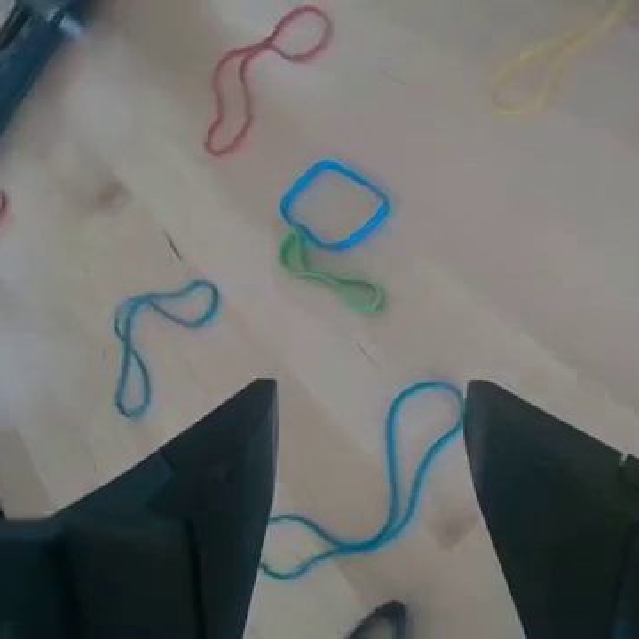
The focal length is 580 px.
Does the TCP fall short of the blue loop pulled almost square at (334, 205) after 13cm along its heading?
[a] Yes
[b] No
[a] Yes

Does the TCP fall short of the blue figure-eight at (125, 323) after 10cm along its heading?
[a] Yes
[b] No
[a] Yes

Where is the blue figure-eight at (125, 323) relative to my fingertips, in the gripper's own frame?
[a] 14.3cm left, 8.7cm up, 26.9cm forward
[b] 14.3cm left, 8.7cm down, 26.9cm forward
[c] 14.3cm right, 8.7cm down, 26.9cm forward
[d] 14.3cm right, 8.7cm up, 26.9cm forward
[b] 14.3cm left, 8.7cm down, 26.9cm forward

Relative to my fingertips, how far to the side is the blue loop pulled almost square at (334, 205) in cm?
0.2cm left

